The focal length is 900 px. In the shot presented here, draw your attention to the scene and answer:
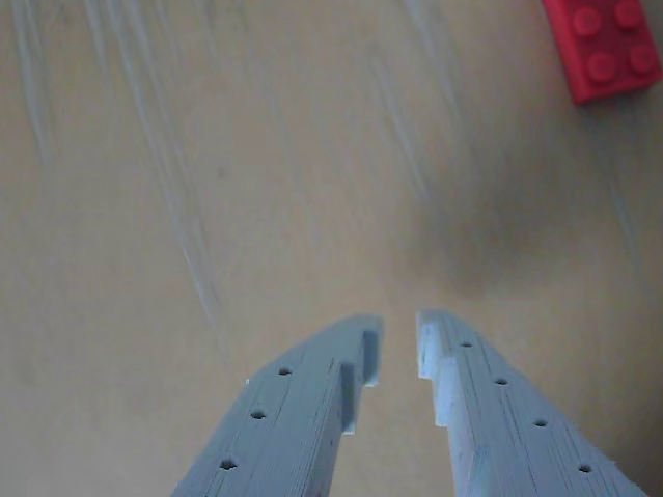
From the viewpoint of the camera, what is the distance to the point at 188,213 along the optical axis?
200mm

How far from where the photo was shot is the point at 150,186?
0.657ft

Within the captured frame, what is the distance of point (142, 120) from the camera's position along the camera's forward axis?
0.20m

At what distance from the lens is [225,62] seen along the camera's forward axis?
202mm

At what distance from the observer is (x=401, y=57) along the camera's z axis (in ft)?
0.67

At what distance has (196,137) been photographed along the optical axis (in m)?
0.20

